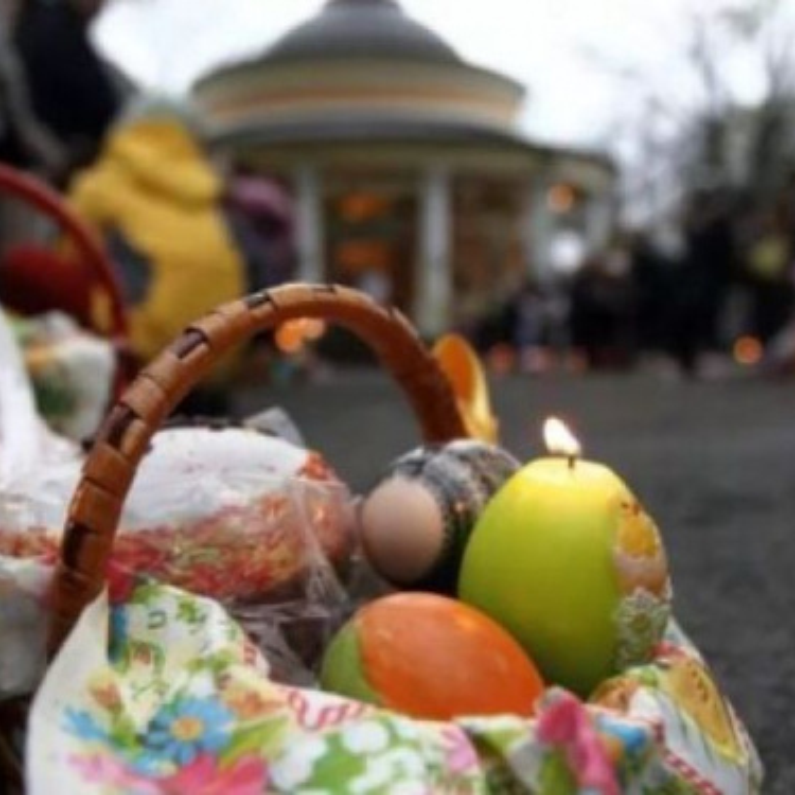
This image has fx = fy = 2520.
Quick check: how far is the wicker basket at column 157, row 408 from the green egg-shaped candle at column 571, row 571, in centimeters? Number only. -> 13.9
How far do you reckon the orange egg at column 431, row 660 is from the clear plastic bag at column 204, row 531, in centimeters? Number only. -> 10.8
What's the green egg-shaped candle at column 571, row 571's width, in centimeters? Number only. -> 6.9
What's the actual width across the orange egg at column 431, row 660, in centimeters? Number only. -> 3.6
